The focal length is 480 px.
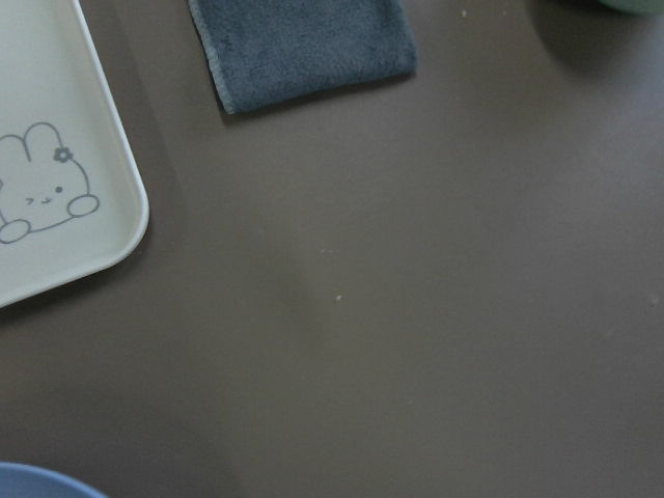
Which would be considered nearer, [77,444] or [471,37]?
[77,444]

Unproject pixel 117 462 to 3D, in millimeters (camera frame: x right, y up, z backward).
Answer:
(-119, -119, -264)

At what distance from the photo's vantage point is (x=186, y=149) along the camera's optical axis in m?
0.288

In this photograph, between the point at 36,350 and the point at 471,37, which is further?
the point at 471,37

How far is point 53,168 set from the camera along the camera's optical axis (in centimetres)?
28.2

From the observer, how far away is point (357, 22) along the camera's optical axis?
29.0 centimetres

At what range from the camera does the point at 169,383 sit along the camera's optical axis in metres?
0.271

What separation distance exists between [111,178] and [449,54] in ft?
0.723

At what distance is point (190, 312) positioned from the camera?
27.6cm

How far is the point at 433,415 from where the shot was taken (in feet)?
0.899

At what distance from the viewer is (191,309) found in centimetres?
27.6

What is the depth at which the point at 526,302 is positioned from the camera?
0.933 feet

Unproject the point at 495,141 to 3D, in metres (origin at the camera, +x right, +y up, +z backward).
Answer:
(0.100, 0.065, -0.296)

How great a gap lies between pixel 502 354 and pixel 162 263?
20.5 cm

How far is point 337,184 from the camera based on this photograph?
11.37 inches

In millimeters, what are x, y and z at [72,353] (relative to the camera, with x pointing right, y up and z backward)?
(-148, -60, -271)

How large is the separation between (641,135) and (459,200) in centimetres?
12.5

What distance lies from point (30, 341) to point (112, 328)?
46 millimetres

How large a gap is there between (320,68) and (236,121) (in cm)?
5.9

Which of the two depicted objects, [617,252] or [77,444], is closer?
[77,444]

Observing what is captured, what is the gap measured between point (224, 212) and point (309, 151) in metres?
0.063
